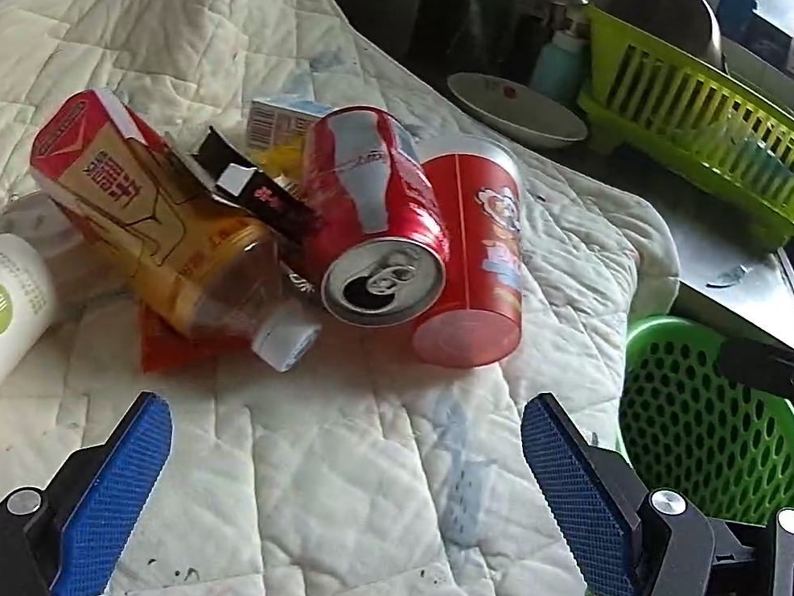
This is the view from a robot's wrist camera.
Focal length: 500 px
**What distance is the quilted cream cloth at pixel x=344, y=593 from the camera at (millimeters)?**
164 mm.

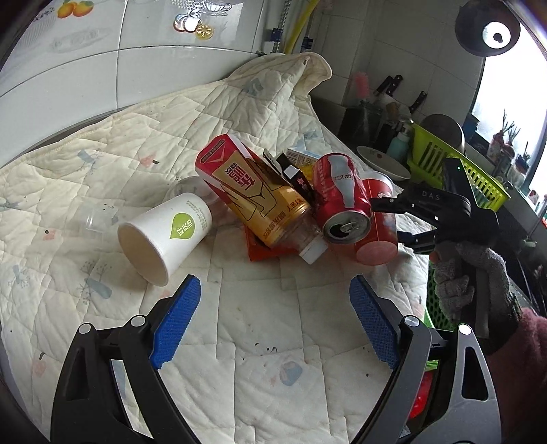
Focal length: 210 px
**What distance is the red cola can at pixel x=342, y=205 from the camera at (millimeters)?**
207 mm.

